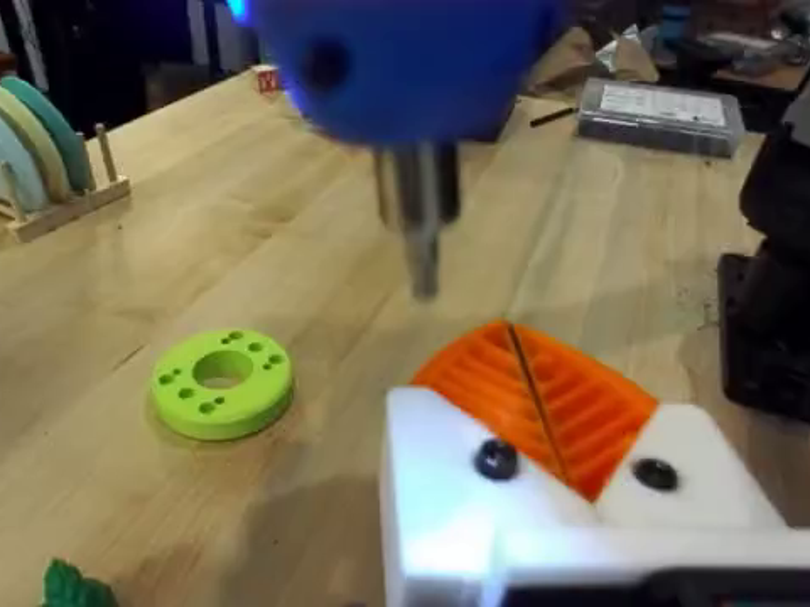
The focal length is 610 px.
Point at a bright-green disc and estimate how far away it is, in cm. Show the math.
Pixel: (221, 376)
Endpoints: (151, 384), (291, 384)
Apparent span = 291 − 151 = 140 px
Actual span ≈ 8.6 cm
Depth = focal length × actual span / apparent span = 610 × 8.6 / 140 = 37.5 cm
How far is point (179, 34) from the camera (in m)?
2.40
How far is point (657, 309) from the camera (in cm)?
49.3
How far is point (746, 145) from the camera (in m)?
0.79
